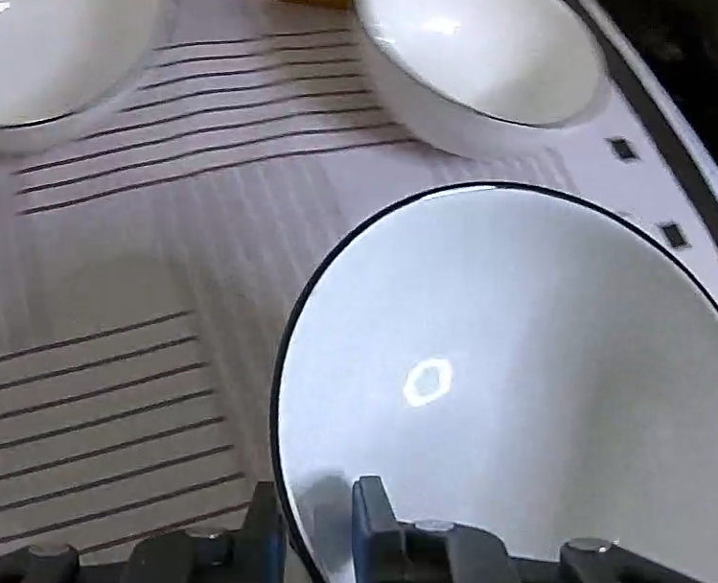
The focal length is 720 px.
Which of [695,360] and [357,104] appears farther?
[357,104]

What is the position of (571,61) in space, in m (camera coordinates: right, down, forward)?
(0.108, -0.116, 0.336)

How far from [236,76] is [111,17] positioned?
0.07 meters

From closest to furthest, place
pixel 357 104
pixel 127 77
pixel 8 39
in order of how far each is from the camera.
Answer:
pixel 127 77 < pixel 8 39 < pixel 357 104

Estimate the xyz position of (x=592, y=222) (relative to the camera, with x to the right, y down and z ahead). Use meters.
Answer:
(0.059, -0.017, 0.172)

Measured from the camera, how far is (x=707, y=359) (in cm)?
16.4

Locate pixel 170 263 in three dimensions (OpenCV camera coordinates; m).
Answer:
(-0.076, -0.012, 0.281)

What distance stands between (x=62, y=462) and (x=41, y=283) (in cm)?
7.3

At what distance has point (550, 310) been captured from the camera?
17.5 centimetres

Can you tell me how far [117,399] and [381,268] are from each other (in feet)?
0.44

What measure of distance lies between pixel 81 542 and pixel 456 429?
5.54 inches

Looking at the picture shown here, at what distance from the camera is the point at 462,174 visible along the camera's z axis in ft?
1.12

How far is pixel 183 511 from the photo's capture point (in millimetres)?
238

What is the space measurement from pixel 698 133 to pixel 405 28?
249 millimetres

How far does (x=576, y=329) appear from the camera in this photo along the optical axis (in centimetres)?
17.6

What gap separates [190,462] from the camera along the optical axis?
247 millimetres

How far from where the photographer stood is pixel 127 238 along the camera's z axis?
0.28m

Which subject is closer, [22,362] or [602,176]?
[22,362]

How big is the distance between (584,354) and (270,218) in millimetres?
164

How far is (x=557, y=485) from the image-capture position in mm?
173

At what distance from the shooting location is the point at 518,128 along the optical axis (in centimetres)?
28.6

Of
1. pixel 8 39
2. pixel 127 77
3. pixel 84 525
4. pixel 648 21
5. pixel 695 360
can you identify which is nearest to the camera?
pixel 695 360
